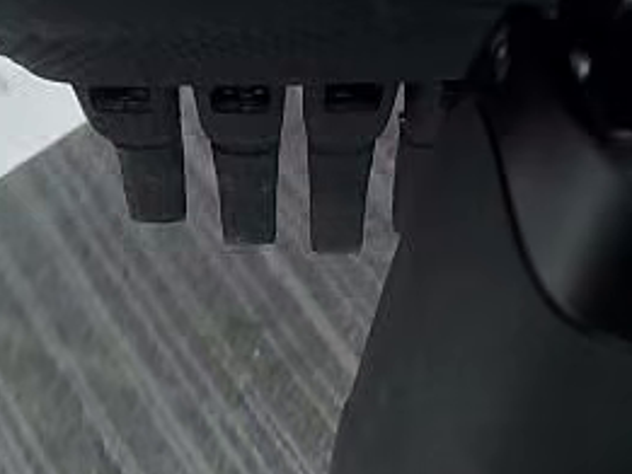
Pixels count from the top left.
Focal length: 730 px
Question: How far into the scene is the surface at (313, 460), counting from the camera?
A: 93.6 cm
B: 58.4 cm
Answer: B: 58.4 cm

Question: Which would the camera see as farther away: the surface at (262, 344) or the surface at (500, 344)?
A: the surface at (262, 344)
B: the surface at (500, 344)
Answer: A: the surface at (262, 344)

Question: ok so the surface at (163, 1) and the surface at (194, 315), which one is further away from the camera in this shot
A: the surface at (194, 315)
B: the surface at (163, 1)
Answer: A: the surface at (194, 315)

Question: Tell me the distance from the viewpoint to the surface at (85, 64).
A: 1.7 cm
B: 0.8 cm
C: 7.8 cm
D: 3.6 cm
Answer: C: 7.8 cm

Question: Say the depth of the surface at (524, 180).
A: 12.7 cm
B: 8.7 cm
C: 4.1 cm
D: 5.9 cm
Answer: D: 5.9 cm

Question: How far off is the surface at (500, 344) from the surface at (85, 64)?
A: 2.0 cm
B: 3.2 cm
C: 5.2 cm
D: 8.3 cm
Answer: C: 5.2 cm

